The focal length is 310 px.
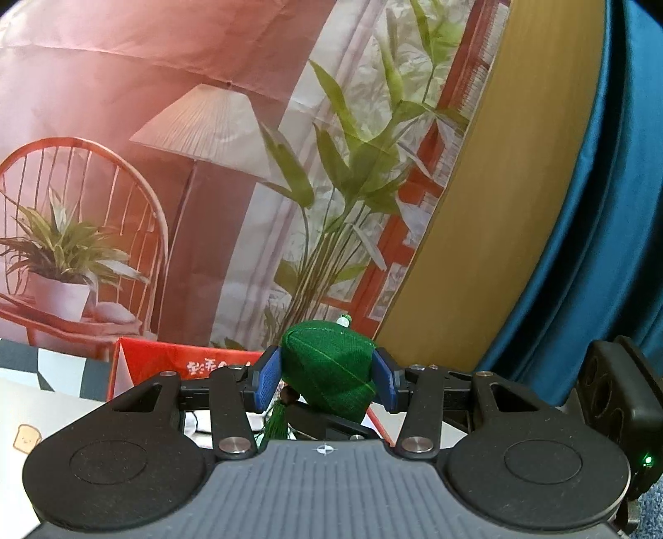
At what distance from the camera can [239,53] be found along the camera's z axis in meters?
0.42

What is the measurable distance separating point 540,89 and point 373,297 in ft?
2.42

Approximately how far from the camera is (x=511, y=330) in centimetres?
66.3

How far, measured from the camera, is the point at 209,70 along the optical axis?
1.357ft

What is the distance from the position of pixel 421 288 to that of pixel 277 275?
1.181ft

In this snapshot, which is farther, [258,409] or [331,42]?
[331,42]

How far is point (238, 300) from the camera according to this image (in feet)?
2.02

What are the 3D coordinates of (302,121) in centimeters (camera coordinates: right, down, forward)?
(-4.4, -28.5, 51.3)

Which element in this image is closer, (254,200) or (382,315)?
(254,200)

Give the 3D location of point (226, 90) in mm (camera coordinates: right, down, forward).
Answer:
(-172, -322, 441)

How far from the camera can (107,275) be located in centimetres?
45.9

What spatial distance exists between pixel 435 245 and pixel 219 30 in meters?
0.66

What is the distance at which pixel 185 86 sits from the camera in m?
0.41

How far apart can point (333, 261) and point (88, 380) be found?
0.51m

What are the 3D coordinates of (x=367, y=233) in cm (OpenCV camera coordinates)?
(8.7, -9.3, 64.3)

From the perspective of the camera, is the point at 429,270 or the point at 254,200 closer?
the point at 254,200

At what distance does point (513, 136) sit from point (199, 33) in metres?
0.74

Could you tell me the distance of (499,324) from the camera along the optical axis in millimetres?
736

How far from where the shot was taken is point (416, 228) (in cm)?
67.6

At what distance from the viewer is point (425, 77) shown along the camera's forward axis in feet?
1.76

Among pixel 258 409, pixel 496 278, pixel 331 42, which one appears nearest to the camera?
pixel 258 409

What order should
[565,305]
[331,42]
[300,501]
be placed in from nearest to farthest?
1. [300,501]
2. [331,42]
3. [565,305]

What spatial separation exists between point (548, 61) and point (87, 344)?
4.363ft
